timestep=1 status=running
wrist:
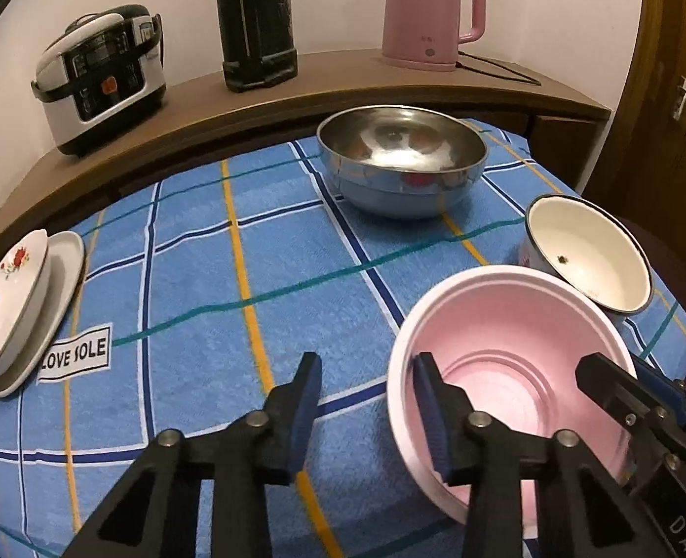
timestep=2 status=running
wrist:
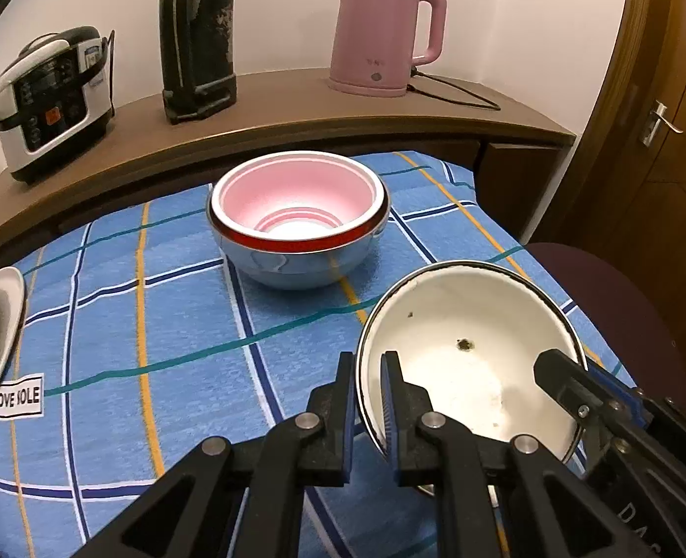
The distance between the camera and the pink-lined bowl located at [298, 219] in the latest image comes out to ten inches.
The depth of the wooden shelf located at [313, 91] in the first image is thirteen inches.
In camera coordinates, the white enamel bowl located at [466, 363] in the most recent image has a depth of six inches.
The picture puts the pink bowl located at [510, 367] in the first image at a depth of six inches.
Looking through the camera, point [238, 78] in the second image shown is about twenty-one inches away.
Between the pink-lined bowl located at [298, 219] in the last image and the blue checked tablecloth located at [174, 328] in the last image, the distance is five inches.
